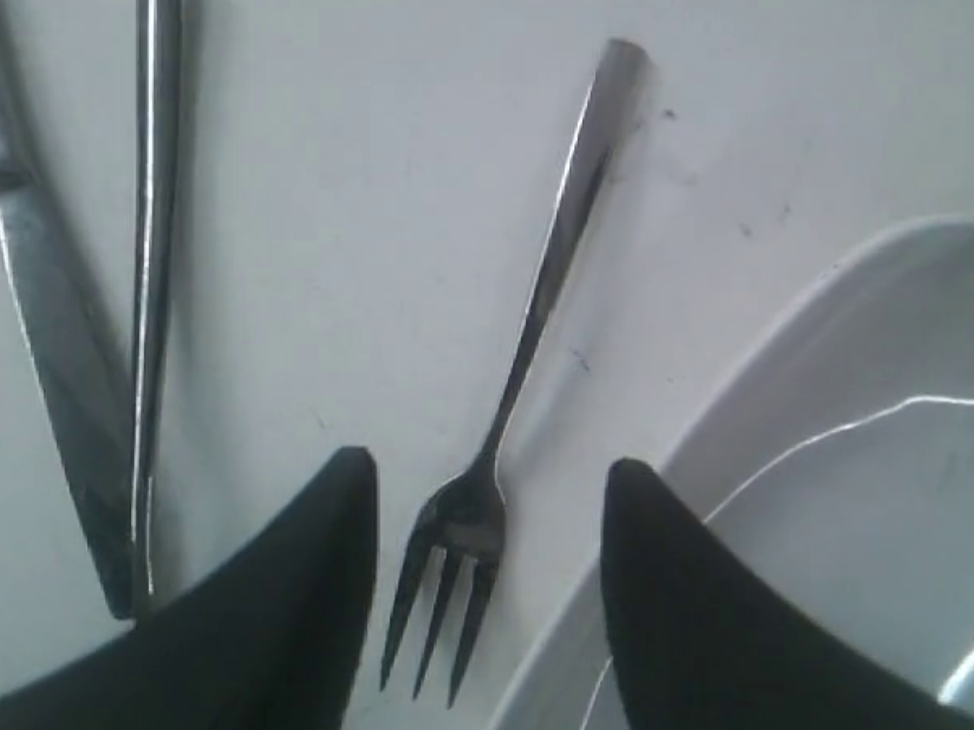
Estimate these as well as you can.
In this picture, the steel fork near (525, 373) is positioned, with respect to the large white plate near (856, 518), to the left.
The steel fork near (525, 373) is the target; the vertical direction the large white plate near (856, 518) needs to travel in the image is up.
